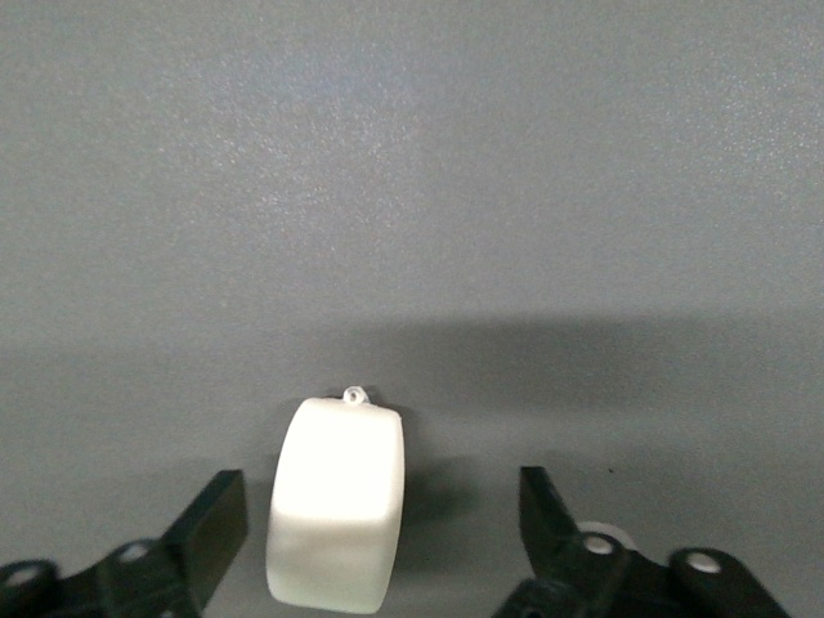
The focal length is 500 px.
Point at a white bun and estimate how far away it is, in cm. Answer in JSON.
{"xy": [337, 516], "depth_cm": 12.8}
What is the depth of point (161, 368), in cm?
16.4
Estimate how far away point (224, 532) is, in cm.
13.7
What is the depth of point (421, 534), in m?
0.169
